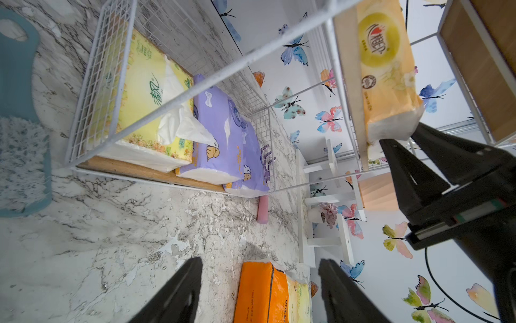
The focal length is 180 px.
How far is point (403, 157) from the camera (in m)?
0.16
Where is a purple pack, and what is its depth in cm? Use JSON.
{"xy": [215, 166], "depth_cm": 24.5}
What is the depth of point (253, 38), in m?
0.56
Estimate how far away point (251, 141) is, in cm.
36.8
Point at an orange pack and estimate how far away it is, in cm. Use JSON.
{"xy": [262, 301], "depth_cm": 30.6}
